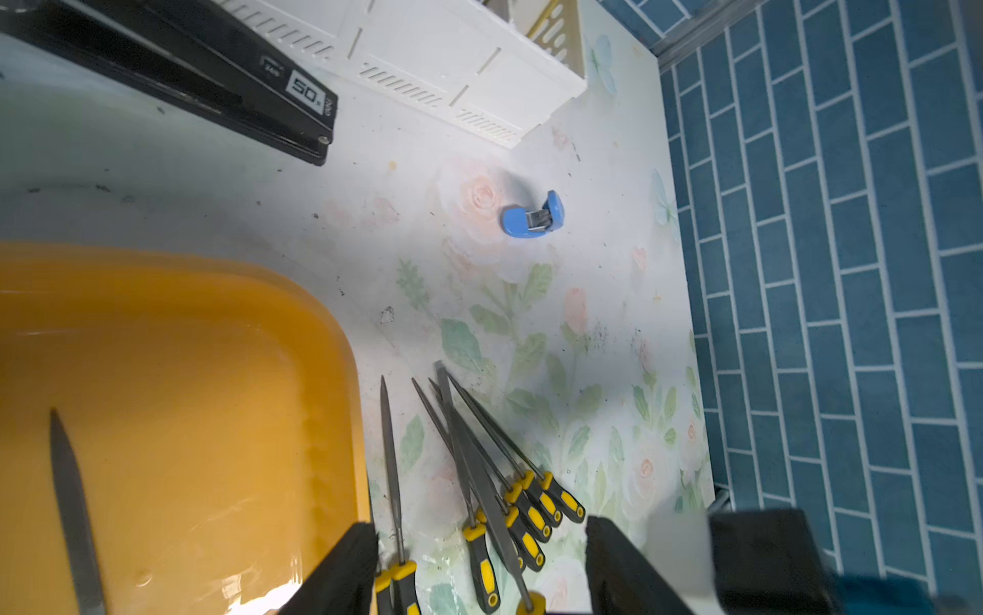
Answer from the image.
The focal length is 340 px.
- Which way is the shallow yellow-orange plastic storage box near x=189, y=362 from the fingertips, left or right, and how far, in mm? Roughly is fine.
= left 148
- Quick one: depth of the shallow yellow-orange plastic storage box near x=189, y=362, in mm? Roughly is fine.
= 175
